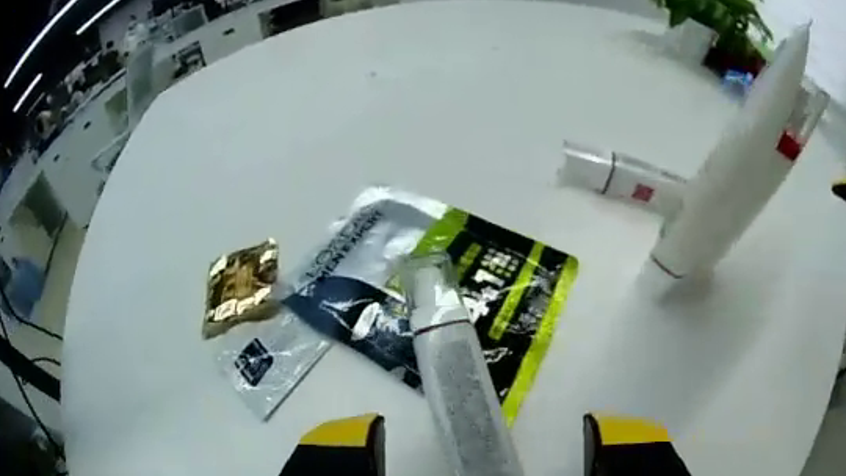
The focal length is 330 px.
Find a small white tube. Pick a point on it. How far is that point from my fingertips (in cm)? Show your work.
Where the fingertips would meet: at (468, 403), depth ≈ 12.4 cm
Small white tube: at (458, 384), depth ≈ 12.9 cm
Forward = object depth - fingertip depth = 12.9 - 12.4 = 0.5 cm
Right of the fingertips ≈ -0.4 cm
Down from the fingertips ≈ -0.7 cm
Total distance = √(forward² + right² + down²) = √(0.5² + (-0.4)² + (-0.7)²) = 0.9 cm
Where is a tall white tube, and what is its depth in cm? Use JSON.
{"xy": [677, 254], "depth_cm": 15.5}
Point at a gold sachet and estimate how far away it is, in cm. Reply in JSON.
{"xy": [242, 274], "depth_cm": 18.6}
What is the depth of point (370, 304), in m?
0.18
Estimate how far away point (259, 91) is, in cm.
35.4
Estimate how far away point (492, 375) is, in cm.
16.2
